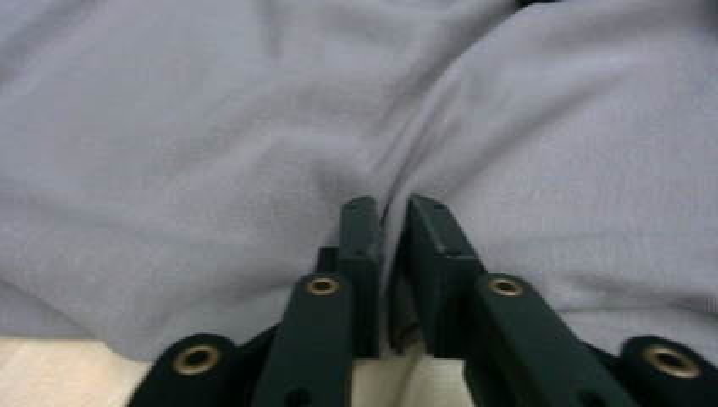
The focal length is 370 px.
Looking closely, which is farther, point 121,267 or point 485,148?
point 485,148

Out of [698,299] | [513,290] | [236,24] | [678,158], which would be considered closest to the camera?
[513,290]

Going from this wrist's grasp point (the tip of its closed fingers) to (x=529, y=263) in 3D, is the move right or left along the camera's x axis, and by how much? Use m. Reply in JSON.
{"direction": "right", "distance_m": 0.034}

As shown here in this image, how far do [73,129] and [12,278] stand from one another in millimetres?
61

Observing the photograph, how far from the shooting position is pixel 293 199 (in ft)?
0.352

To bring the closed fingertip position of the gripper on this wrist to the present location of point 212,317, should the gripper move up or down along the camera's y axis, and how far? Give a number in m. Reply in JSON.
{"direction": "down", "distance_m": 0.021}

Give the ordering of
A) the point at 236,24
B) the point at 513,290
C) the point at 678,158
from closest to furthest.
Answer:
the point at 513,290
the point at 678,158
the point at 236,24

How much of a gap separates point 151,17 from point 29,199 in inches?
3.98

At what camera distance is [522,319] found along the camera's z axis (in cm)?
6.0

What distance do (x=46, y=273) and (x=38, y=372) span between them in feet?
0.081

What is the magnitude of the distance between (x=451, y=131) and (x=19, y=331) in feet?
0.437

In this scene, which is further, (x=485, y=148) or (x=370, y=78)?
(x=370, y=78)

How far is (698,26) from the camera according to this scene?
147 millimetres

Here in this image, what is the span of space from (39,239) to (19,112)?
72 millimetres

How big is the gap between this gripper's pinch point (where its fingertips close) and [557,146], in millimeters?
59

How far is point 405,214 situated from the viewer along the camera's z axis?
10.4 cm

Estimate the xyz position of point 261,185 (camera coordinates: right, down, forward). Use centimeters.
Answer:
(-2.8, -0.5, 10.7)

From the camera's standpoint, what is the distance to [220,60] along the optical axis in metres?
0.153

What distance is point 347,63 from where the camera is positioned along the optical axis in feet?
0.466

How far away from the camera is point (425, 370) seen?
8.7 centimetres

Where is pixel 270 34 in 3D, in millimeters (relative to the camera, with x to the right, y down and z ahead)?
(-39, -74, 160)

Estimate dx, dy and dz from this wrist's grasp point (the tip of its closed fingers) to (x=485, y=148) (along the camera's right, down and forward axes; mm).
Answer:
(30, -25, 2)

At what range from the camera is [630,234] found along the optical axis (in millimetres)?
98

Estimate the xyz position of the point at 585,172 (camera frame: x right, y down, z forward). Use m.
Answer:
(0.068, -0.010, 0.110)

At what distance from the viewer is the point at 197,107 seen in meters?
0.135

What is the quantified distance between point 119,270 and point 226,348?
0.179 feet
